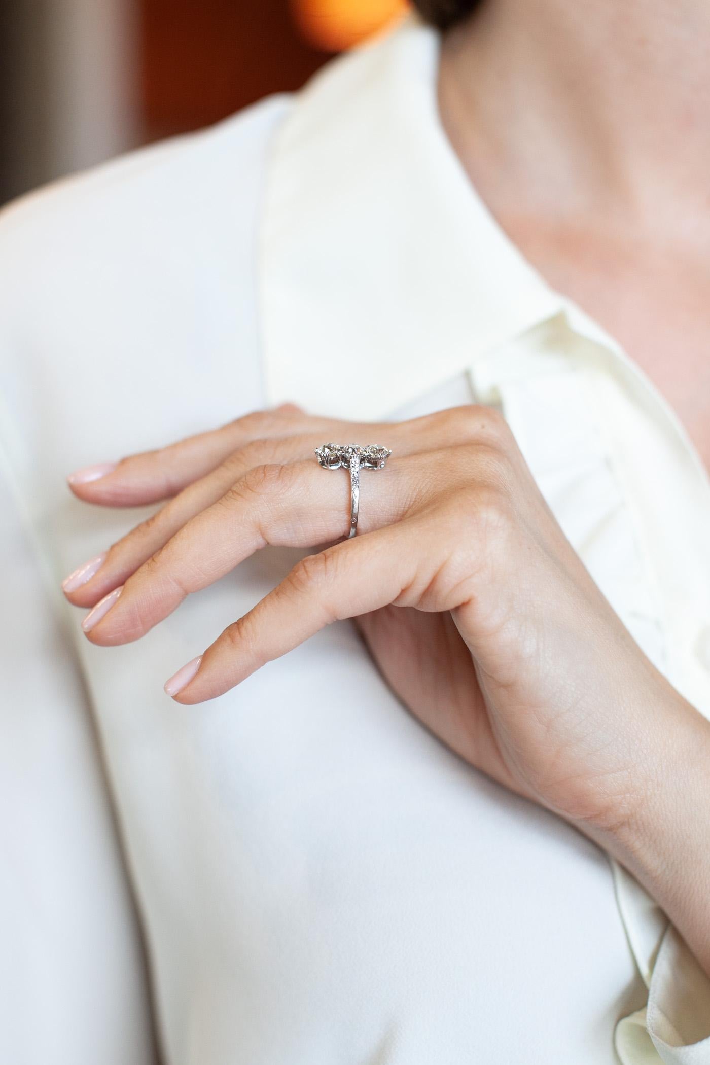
The shirt collar at x=381, y=242 and the engraved ring shank at x=354, y=494 sit about 10.0 cm from each other.
In this image, the shirt collar at x=381, y=242 is behind the engraved ring shank at x=354, y=494 by roughly 7.6 cm.
Relative to the camera, the spot at x=171, y=310 sits at a depth of 31.4 cm.
The spot at x=616, y=900 is at a depth of 27.1 cm.
Seen from the camera, the spot at x=562, y=329 lies at a depth of 31.7 cm.
